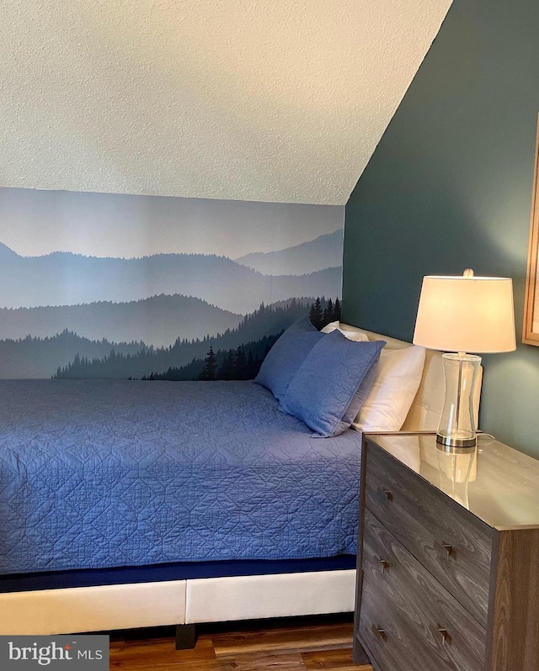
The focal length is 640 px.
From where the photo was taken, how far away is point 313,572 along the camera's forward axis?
2.14 meters

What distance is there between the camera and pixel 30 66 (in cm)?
266

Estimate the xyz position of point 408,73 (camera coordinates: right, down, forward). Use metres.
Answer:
(0.59, -1.11, 2.73)

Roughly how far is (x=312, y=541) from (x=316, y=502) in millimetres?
129

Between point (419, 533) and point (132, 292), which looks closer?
point (419, 533)

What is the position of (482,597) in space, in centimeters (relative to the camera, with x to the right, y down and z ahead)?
(43, 53, 129)

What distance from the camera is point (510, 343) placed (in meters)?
1.79

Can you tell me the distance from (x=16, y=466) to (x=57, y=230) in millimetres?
1779

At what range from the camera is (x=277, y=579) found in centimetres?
211

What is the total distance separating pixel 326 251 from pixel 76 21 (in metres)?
1.81

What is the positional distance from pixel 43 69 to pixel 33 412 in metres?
1.41

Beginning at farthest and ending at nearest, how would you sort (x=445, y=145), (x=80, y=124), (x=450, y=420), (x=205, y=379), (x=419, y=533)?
1. (x=205, y=379)
2. (x=80, y=124)
3. (x=445, y=145)
4. (x=450, y=420)
5. (x=419, y=533)

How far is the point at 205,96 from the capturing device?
2.89 metres

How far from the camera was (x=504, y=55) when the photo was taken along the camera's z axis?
2.05 metres

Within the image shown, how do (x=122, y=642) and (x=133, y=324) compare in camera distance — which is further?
(x=133, y=324)

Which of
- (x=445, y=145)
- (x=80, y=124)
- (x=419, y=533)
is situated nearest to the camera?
(x=419, y=533)

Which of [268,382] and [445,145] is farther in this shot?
[268,382]

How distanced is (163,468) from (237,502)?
0.86 feet

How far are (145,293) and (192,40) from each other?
55.4 inches

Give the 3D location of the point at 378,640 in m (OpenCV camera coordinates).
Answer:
(0.31, 0.86, 1.81)

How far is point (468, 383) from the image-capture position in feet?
6.21

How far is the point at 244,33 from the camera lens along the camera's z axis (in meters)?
2.55

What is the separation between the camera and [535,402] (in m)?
1.86
